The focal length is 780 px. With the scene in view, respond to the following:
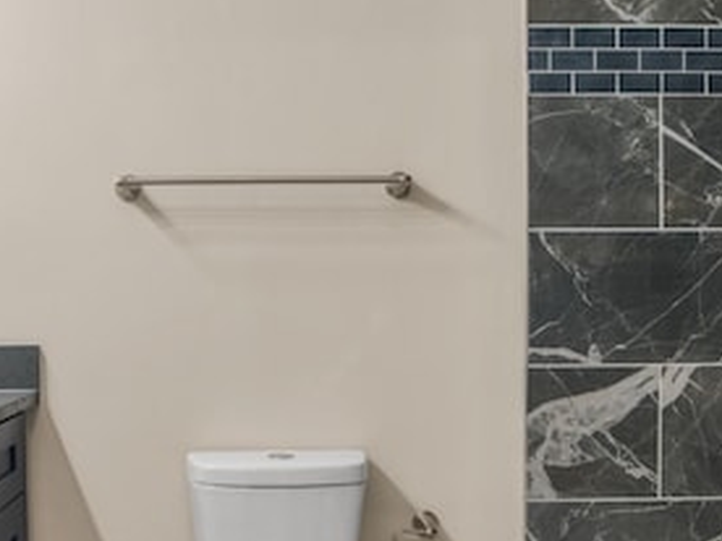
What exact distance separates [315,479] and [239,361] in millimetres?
329

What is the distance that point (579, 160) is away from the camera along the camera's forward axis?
1884 mm

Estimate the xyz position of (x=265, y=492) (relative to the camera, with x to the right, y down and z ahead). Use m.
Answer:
(-0.21, 0.47, 1.61)

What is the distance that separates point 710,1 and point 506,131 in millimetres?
531

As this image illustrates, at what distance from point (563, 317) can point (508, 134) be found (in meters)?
0.44

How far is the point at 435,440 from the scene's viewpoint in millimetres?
1834

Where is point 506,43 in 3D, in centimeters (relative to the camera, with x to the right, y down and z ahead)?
(31, -51, 190)

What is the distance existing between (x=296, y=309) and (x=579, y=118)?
766 mm

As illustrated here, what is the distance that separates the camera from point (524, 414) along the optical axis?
185 centimetres

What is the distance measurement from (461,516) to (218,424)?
0.60m

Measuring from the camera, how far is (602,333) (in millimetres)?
1875

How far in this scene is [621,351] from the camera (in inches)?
74.0

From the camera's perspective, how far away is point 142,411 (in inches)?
68.4

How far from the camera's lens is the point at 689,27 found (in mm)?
1934

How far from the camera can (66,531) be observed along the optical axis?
1.70m

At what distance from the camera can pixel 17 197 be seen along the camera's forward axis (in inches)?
67.8

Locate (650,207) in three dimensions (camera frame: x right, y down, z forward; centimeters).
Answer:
(63, -13, 190)

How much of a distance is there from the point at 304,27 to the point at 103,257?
70 cm
